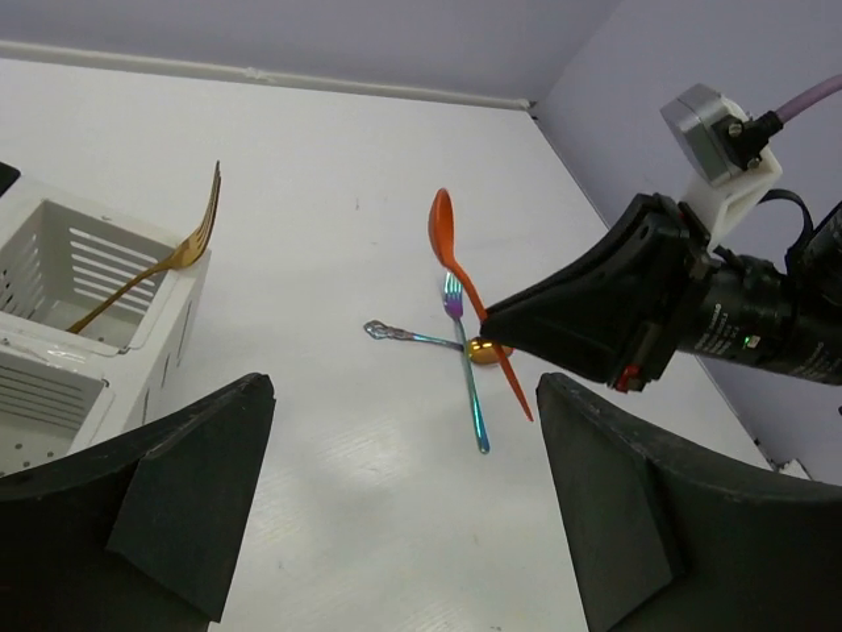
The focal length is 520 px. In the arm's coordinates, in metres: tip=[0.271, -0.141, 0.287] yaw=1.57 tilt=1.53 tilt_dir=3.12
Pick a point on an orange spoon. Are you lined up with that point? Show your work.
Orange spoon: pixel (440, 224)
Spot straight below the gripper: (232, 565)
Gap right in the picture ≈ 0.043 m
Gap up in the picture ≈ 0.137 m
Picture right, in the arm's axes = (cos(yaw), sin(yaw)) = (cos(1.57), sin(1.57)) = (0.001, 1.000)
Picture up, in the arm's axes = (-sin(yaw), cos(yaw)) = (-1.000, 0.001)
Move = gap right · picture right + gap up · picture up = 0.043 · (0.001, 1.000) + 0.137 · (-1.000, 0.001) = (-0.137, 0.043) m
New position = tip + move = (0.271, -0.141) + (-0.137, 0.043) = (0.134, -0.098) m
Length of the move = √((-0.137)² + 0.043²) = 0.144 m
Lined up (within 0.02 m)? 0.144 ≥ 0.02, so no
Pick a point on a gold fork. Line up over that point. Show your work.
Gold fork: pixel (191, 249)
Spot straight below the gripper: (232, 565)
Gap right in the picture ≈ -0.077 m
Gap up in the picture ≈ 0.134 m
Picture right, in the arm's axes = (cos(yaw), sin(yaw)) = (cos(1.57), sin(1.57)) = (0.001, 1.000)
Picture up, in the arm's axes = (-sin(yaw), cos(yaw)) = (-1.000, 0.001)
Move = gap right · picture right + gap up · picture up = -0.077 · (0.001, 1.000) + 0.134 · (-1.000, 0.001) = (-0.134, -0.077) m
New position = tip + move = (0.271, -0.141) + (-0.134, -0.077) = (0.137, -0.218) m
Length of the move = √((-0.134)² + (-0.077)²) = 0.155 m
Lined up to begin with (within 0.02 m)? 0.155 ≥ 0.02, so no
